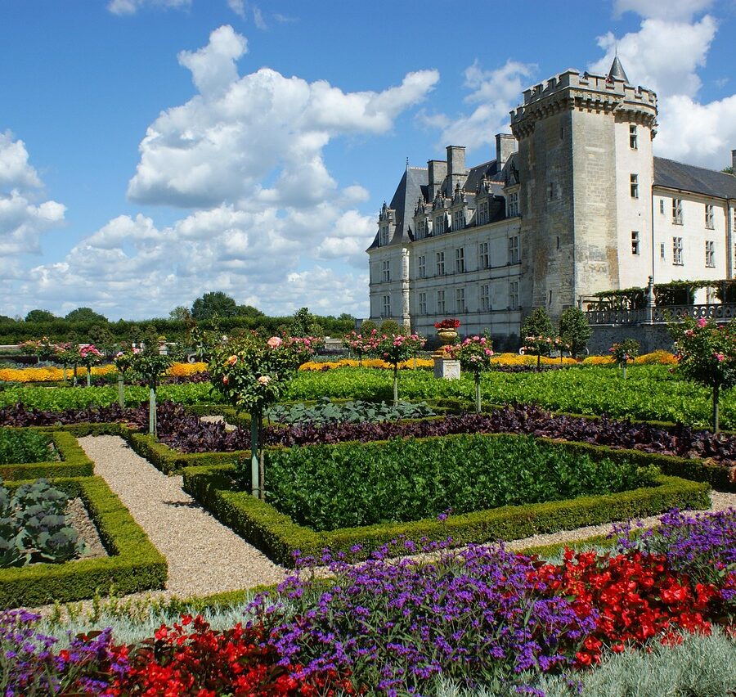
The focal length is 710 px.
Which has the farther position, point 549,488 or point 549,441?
point 549,441

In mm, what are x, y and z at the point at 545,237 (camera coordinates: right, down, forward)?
(9326, -5837, 37188)

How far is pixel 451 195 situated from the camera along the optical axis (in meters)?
48.2

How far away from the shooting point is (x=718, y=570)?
5020mm

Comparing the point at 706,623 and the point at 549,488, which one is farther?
the point at 549,488

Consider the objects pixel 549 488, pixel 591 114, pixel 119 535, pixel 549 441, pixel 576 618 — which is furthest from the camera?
pixel 591 114

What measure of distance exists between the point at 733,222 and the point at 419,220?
65.0 feet

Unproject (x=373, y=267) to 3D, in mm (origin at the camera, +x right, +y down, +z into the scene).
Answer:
(417, -6326, 55438)

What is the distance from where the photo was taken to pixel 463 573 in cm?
475

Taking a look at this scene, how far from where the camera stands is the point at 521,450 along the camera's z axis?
1027cm

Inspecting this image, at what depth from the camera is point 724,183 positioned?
43.6 meters

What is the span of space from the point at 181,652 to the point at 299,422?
1057cm

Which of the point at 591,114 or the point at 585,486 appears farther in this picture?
the point at 591,114

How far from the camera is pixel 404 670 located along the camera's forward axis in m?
3.74

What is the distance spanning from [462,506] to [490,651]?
4.24m

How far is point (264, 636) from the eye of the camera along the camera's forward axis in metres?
4.23

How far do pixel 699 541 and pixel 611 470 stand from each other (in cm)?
391

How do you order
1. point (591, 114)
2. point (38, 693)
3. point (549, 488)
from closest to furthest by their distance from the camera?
point (38, 693)
point (549, 488)
point (591, 114)

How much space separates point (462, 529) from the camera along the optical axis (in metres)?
7.34

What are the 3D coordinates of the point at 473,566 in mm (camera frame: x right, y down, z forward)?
(732, 1507, 4883)

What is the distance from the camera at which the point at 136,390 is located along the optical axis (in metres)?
18.8

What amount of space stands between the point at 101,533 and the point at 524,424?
8273mm

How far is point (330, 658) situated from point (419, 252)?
156 ft
